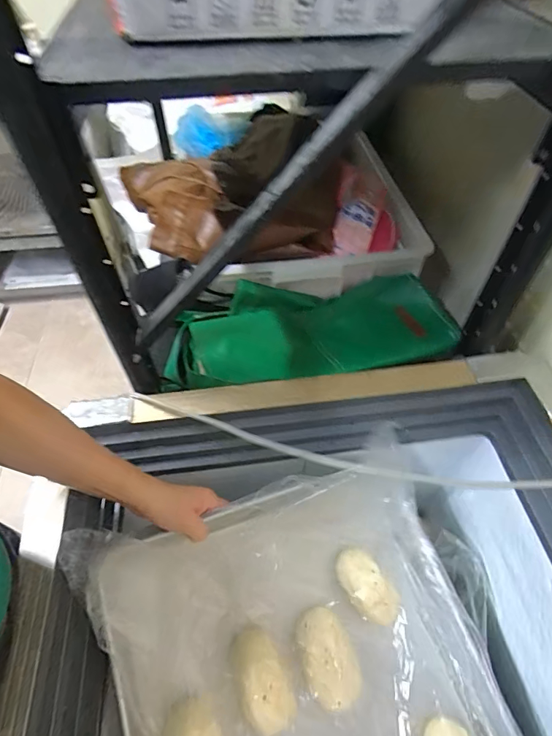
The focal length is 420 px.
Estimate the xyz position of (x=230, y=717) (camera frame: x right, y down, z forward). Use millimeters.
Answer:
(-47, 362, 432)

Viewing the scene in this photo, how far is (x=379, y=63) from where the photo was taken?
350 millimetres

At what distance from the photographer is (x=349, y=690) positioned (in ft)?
1.578

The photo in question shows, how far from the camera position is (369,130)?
87.5 centimetres

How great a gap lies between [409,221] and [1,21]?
0.652 meters

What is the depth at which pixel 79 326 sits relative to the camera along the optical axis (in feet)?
6.330

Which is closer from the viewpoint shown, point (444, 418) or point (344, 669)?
point (344, 669)

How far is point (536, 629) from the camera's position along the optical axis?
0.560 metres

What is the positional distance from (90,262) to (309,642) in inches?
19.14

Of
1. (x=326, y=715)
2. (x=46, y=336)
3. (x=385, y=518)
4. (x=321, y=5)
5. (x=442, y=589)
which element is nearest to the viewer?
(x=321, y=5)

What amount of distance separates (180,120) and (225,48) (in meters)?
0.735

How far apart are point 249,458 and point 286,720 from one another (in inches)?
11.43

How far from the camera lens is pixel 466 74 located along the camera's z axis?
363 millimetres

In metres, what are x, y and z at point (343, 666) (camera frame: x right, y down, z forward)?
(0.079, 0.349, 0.488)

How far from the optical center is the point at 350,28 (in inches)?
15.30

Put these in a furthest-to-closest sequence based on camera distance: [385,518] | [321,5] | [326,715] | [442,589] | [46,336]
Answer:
[46,336], [385,518], [442,589], [326,715], [321,5]

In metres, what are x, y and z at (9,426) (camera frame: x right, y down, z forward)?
(-0.253, 0.055, 0.394)

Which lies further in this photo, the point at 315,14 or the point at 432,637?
the point at 432,637

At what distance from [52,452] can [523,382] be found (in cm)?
60.4

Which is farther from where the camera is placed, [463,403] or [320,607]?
[463,403]

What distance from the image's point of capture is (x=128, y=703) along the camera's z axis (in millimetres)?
405

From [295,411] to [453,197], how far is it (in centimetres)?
72.3

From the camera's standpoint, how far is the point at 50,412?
437 mm
